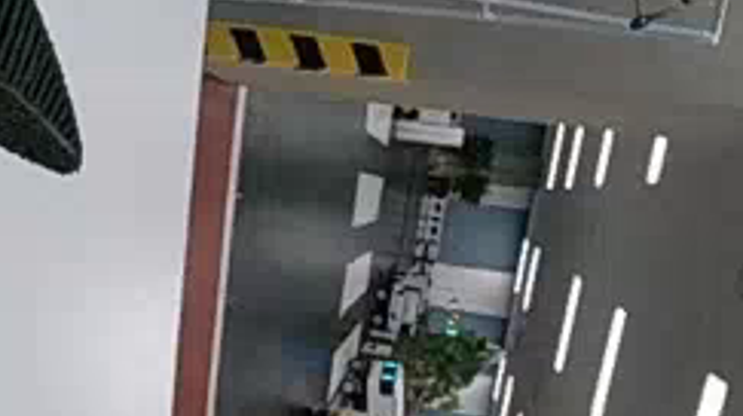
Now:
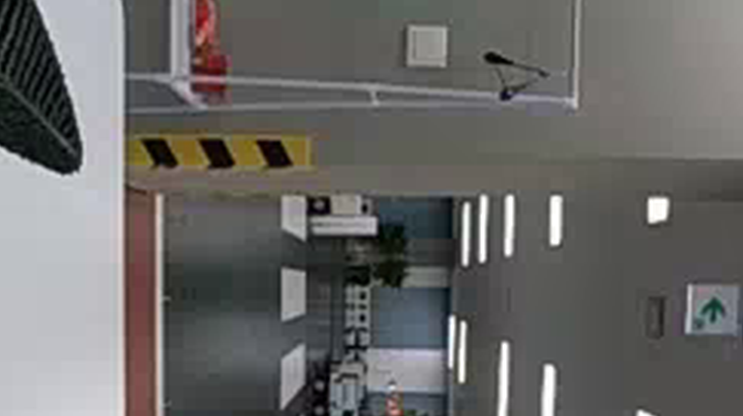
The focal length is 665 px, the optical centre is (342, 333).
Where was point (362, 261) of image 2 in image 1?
[442, 172]
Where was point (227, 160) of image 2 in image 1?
[318, 62]
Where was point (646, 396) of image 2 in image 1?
[723, 360]
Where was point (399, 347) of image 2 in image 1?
[467, 264]
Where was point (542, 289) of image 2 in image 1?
[629, 228]
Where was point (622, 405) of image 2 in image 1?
[693, 365]
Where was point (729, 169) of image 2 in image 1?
out of view
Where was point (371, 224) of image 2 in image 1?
[457, 135]
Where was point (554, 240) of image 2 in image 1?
[652, 177]
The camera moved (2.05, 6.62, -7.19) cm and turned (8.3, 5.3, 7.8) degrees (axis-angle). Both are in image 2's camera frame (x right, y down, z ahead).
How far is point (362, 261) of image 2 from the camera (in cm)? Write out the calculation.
Same point in image 1: (442, 172)
Lens distortion: small
Without the rotation = (442, 172) rotated by (-8.3, -5.3, -7.8) degrees = (363, 264)
Shift in y = 264 - 261 = 3 px, too small to triangulate
Depth by eye: about 1105.8 cm
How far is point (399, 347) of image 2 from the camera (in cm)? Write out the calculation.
Same point in image 1: (467, 264)
Lens distortion: small
Without the rotation = (467, 264) rotated by (-8.3, -5.3, -7.8) degrees = (400, 349)
Shift in y = 349 - 347 = 2 px, too small to triangulate
Depth by eye: about 1126.1 cm
